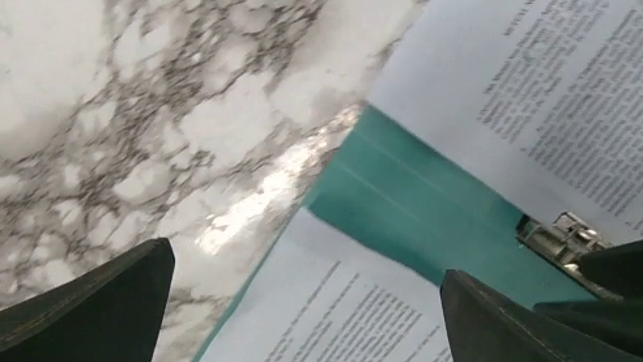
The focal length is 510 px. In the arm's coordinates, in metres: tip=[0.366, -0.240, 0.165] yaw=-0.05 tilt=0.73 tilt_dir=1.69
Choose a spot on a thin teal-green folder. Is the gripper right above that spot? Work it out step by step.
Thin teal-green folder: pixel (387, 190)
Spot straight below the gripper: (347, 207)
Error right in the image: about 0.023 m
Error up in the image: about 0.010 m
Image right, in the arm's axes = (cos(yaw), sin(yaw)) = (cos(-0.05), sin(-0.05)) = (0.999, -0.050)
Image up, in the arm's axes = (-sin(yaw), cos(yaw)) = (0.050, 0.999)
Move = error right * image right + error up * image up = 0.023 * (0.999, -0.050) + 0.010 * (0.050, 0.999) = (0.023, 0.009) m
Goal = tip + move = (0.366, -0.240) + (0.023, 0.009) = (0.389, -0.231) m
Length of the move = sqrt(0.023^2 + 0.009^2) = 0.025 m
Lined up (within 0.02 m)? 0.025 >= 0.02, so no
